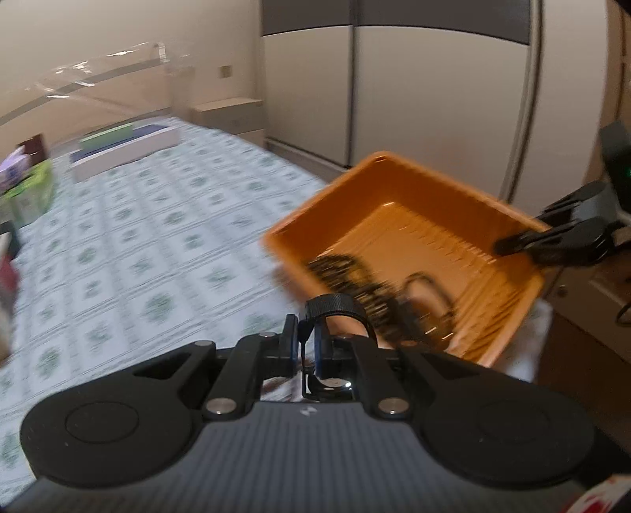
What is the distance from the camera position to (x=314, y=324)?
0.439 ft

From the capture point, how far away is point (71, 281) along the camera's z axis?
1.115 ft

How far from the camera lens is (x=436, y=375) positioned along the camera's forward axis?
0.069m

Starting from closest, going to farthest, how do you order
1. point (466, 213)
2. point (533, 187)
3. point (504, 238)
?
point (504, 238) → point (466, 213) → point (533, 187)

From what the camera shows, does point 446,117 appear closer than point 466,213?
No

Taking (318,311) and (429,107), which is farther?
(429,107)

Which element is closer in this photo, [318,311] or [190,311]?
[318,311]

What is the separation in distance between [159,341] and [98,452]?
10.65 inches

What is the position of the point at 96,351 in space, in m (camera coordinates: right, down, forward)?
(-0.237, 0.113, 0.253)

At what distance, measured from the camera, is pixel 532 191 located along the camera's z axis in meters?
0.850

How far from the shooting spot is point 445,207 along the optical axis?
31.9 centimetres

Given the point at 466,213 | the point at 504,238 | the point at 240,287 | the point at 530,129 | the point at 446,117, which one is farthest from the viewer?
the point at 446,117

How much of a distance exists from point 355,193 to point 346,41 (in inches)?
50.65

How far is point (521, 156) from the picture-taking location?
0.836 meters

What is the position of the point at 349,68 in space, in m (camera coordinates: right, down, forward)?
(0.210, -0.927, 1.270)

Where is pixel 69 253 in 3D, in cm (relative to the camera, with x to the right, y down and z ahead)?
(-41.9, 0.4, 39.1)

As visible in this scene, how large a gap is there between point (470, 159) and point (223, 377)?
1237 millimetres

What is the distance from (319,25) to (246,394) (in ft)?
5.752

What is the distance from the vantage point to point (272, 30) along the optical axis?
5.073 ft

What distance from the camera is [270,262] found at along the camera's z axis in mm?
377

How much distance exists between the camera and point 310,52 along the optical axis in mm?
1407

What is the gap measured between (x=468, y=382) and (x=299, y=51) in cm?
186.3
